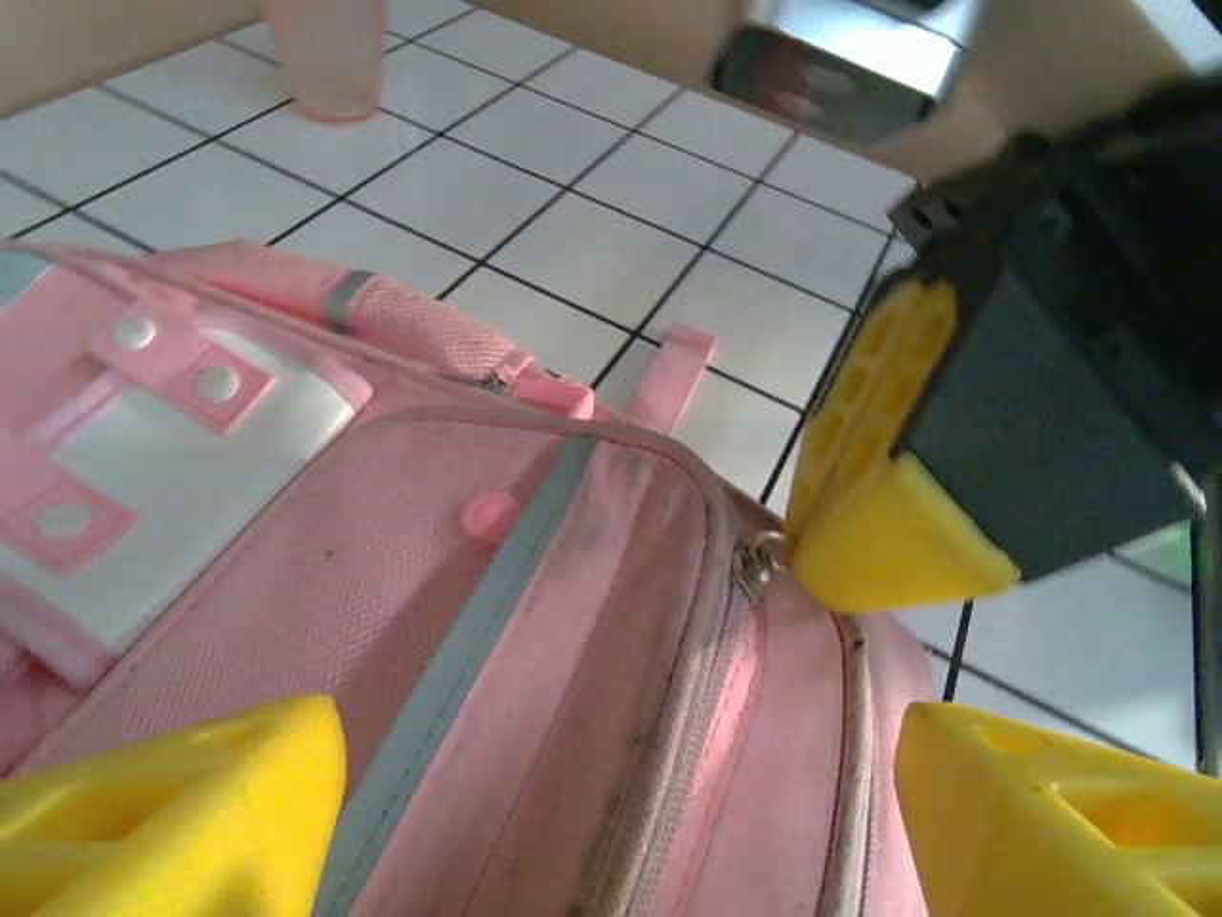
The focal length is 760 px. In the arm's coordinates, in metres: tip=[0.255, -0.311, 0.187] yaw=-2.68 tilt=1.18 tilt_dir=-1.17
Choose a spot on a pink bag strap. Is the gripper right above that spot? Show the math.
Pink bag strap: pixel (663, 392)
Going straight down, the gripper lands: below the picture
Gap right in the picture ≈ 0.050 m
Gap up in the picture ≈ 0.243 m
Picture right, in the arm's axes = (cos(yaw), sin(yaw)) = (cos(-2.68), sin(-2.68)) = (-0.895, -0.445)
Picture up, in the arm's axes = (-sin(yaw), cos(yaw)) = (0.445, -0.895)
Move = gap right * picture right + gap up * picture up = 0.050 * (-0.895, -0.445) + 0.243 * (0.445, -0.895) = (0.063, -0.240) m
Target = tip + move = (0.255, -0.311) + (0.063, -0.240) = (0.318, -0.551) m
Length of the move = sqrt(0.063^2 + (-0.240)^2) = 0.248 m
Lined up (within 0.02 m)? 0.248 >= 0.02, so no
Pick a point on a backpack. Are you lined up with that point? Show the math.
Backpack: pixel (291, 478)
Going straight down, the gripper lands: below the picture
Gap right in the picture ≈ -0.085 m
Gap up in the picture ≈ 0.109 m
Picture right, in the arm's axes = (cos(yaw), sin(yaw)) = (cos(-2.68), sin(-2.68)) = (-0.895, -0.445)
Picture up, in the arm's axes = (-sin(yaw), cos(yaw)) = (0.445, -0.895)
Move = gap right * picture right + gap up * picture up = -0.085 * (-0.895, -0.445) + 0.109 * (0.445, -0.895) = (0.125, -0.060) m
Target = tip + move = (0.255, -0.311) + (0.125, -0.060) = (0.380, -0.371) m
Length of the move = sqrt(0.125^2 + (-0.060)^2) = 0.139 m
Lined up (within 0.02 m)? 0.139 >= 0.02, so no
